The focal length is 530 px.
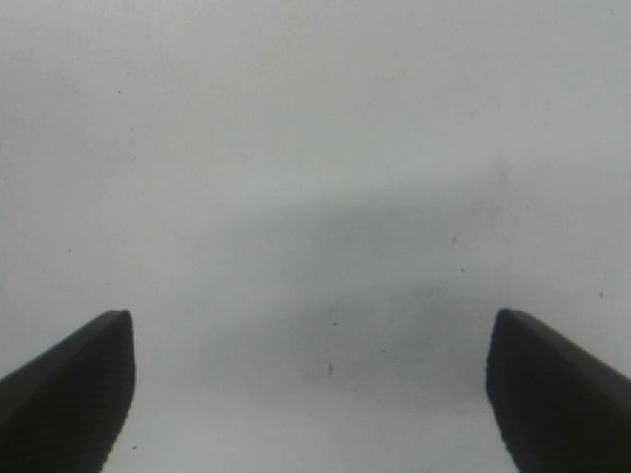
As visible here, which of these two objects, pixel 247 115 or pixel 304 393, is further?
pixel 304 393

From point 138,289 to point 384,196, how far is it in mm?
116

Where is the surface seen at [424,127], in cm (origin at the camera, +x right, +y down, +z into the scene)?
(4.7, -4.7, 22.9)

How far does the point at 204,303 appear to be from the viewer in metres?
0.241

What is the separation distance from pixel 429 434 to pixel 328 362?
0.063 metres

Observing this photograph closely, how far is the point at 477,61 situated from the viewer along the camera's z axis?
0.224 meters

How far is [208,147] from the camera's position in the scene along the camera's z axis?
22.4cm

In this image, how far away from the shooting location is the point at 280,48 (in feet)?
0.709

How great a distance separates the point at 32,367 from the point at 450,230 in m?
0.187

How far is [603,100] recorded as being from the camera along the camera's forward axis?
0.761 feet

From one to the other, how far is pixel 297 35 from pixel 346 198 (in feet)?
0.233

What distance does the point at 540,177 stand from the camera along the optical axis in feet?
0.782

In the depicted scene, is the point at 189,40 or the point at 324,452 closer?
the point at 189,40

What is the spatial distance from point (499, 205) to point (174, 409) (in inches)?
6.90

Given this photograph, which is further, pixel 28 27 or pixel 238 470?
pixel 238 470

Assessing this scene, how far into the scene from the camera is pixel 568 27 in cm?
22.3

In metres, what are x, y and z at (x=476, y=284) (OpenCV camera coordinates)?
(0.074, 0.022, 0.249)

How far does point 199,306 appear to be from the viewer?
0.791ft

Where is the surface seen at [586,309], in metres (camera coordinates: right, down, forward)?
(0.128, 0.034, 0.256)

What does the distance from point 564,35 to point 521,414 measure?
178mm

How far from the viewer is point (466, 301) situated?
25.0cm
